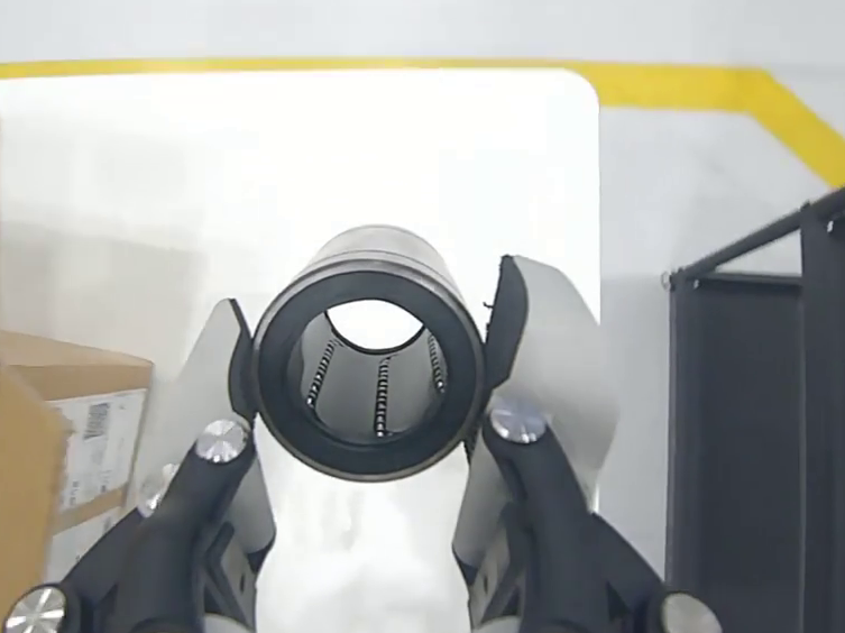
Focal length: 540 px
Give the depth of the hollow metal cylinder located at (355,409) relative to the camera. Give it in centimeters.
12.7 centimeters.
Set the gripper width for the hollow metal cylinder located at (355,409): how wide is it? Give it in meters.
0.046 meters.
